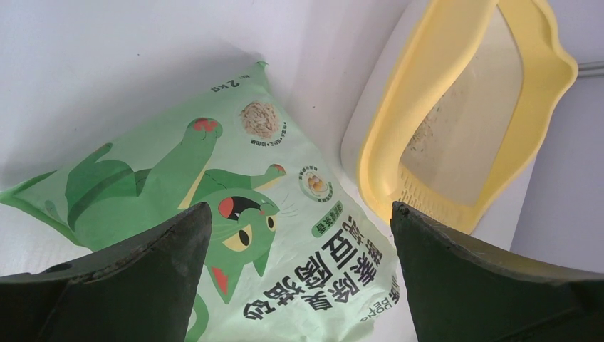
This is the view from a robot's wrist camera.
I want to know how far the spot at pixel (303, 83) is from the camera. 15.2 inches
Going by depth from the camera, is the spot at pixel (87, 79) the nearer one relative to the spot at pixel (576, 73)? Yes
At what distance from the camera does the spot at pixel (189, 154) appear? 9.8 inches
